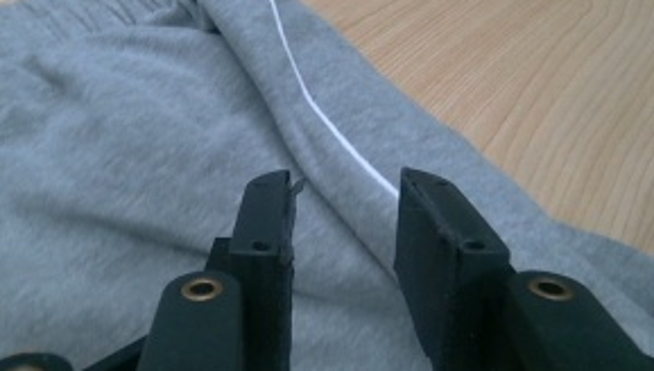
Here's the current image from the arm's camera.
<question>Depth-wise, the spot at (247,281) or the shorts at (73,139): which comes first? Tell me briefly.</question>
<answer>the spot at (247,281)</answer>
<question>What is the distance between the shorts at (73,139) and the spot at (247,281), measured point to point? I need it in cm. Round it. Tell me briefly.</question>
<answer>Around 13 centimetres.</answer>
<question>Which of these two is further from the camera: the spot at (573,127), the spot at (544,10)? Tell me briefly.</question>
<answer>Farther: the spot at (544,10)</answer>
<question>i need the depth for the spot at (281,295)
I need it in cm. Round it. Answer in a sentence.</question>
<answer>It's about 8 centimetres away.</answer>
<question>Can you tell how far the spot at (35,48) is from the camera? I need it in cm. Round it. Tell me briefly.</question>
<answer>Maybe 19 centimetres.</answer>
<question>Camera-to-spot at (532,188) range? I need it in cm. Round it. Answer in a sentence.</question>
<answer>That's 23 centimetres.</answer>
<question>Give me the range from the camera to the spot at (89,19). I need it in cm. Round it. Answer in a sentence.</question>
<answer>Its depth is about 21 centimetres.</answer>
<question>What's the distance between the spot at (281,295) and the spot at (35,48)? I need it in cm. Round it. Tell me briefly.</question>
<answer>Approximately 18 centimetres.</answer>
